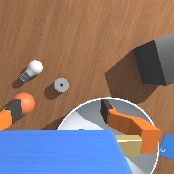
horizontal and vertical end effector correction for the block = 16.7 cm to the right; 4.2 cm up
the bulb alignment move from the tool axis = 6.3 cm to the left; 1.8 cm up
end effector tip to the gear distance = 11.1 cm
